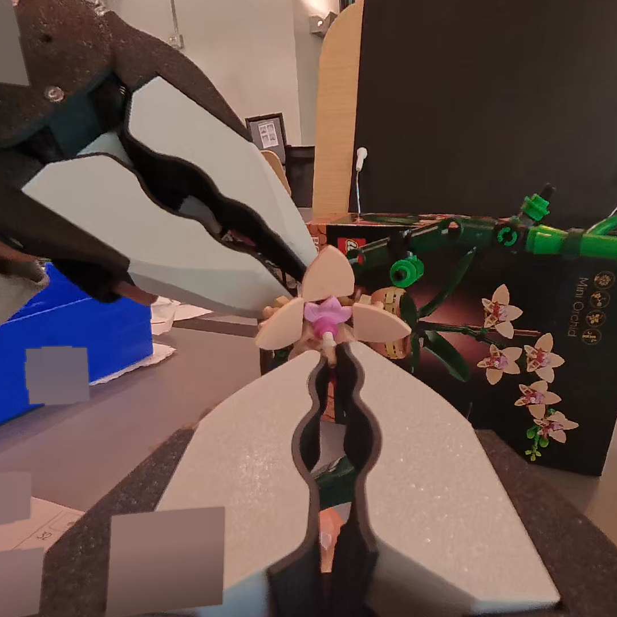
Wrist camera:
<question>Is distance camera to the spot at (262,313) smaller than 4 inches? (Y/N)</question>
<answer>N.</answer>
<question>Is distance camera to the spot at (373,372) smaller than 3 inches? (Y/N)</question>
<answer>N.</answer>
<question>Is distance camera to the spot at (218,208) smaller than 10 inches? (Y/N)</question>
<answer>Y.</answer>
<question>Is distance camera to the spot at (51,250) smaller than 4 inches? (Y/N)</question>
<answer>N.</answer>
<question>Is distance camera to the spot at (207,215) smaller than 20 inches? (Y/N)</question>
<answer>Y.</answer>
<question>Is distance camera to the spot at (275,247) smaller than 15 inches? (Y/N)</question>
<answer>Y.</answer>
